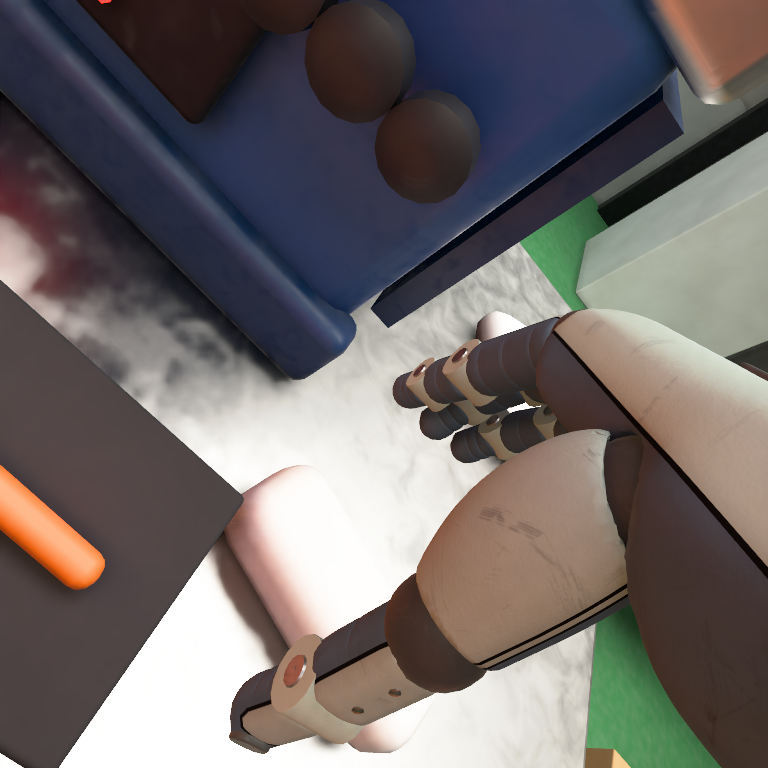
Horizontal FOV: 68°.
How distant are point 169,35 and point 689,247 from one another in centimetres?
351.2

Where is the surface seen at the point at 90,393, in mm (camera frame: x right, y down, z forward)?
(-201, 7, 390)

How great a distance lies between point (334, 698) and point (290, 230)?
1.626 ft

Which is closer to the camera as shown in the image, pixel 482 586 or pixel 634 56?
pixel 482 586

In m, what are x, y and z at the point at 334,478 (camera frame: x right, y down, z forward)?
(-0.055, 0.105, 0.632)

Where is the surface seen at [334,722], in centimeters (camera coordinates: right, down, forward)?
(-0.9, 6.0, 10.1)

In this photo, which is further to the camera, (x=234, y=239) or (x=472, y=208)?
(x=234, y=239)

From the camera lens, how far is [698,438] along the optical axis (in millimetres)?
68

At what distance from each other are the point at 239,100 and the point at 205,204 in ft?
0.322

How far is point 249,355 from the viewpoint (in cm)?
61.8

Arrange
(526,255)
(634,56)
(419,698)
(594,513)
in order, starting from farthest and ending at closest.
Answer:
1. (526,255)
2. (634,56)
3. (419,698)
4. (594,513)

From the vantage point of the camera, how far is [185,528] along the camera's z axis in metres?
0.398

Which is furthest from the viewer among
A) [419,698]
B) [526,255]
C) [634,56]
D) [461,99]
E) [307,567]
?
[526,255]

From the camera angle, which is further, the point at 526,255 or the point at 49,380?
the point at 526,255

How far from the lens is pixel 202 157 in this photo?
52.7cm

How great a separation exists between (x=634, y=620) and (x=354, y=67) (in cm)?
288.4

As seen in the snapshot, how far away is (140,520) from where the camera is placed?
1.246 ft

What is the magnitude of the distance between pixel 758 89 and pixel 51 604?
532.9 centimetres

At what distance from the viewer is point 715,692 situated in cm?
5.7

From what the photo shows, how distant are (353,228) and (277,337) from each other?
0.480 ft

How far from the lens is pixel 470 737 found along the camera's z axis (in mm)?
622

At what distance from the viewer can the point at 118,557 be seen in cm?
36.2

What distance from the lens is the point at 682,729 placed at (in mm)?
2561
